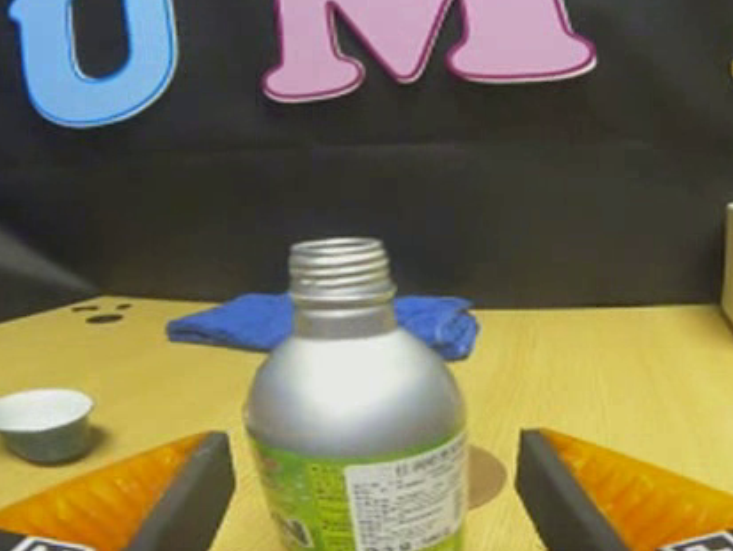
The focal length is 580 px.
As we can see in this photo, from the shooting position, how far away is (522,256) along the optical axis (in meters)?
0.652

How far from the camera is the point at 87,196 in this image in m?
0.649

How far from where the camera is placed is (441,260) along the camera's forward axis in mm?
684

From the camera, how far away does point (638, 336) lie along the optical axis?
21.07 inches

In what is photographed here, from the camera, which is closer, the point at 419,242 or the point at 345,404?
the point at 345,404

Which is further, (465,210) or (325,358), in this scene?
(465,210)

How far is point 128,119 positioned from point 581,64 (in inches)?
21.09

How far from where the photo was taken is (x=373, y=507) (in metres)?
0.133

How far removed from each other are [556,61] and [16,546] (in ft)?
2.049

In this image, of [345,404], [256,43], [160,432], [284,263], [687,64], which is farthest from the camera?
[284,263]

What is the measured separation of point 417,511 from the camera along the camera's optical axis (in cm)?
13.7

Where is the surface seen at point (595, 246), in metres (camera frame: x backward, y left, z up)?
(-0.620, -0.269, 0.036)

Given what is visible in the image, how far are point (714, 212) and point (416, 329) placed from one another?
0.378 m

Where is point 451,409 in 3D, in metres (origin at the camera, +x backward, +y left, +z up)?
(-0.135, -0.021, -0.038)

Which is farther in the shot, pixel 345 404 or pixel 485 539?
pixel 485 539

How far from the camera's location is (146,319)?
0.722 m

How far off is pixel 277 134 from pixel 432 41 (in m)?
0.223

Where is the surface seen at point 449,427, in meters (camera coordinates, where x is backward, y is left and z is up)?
(-0.135, -0.021, -0.043)

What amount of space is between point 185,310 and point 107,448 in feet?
1.258

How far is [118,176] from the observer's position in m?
0.645

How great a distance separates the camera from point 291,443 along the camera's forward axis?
0.132 meters

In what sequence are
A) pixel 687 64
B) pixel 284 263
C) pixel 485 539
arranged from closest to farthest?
1. pixel 485 539
2. pixel 687 64
3. pixel 284 263

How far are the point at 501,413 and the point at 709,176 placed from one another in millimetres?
398
